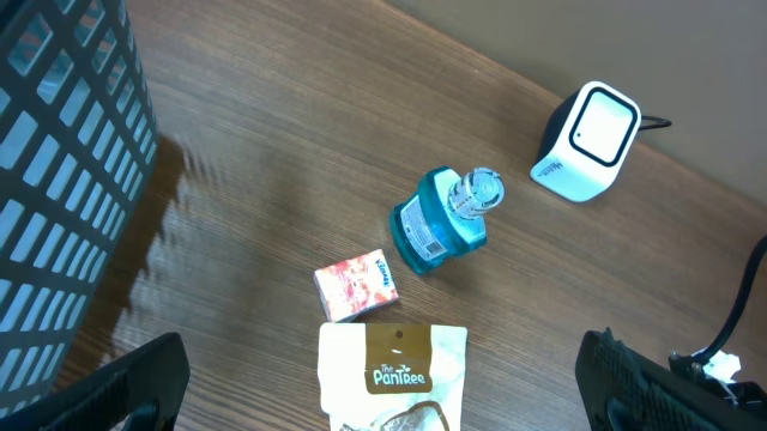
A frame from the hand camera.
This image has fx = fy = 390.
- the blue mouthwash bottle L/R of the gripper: right
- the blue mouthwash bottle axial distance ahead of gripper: 21.5 centimetres
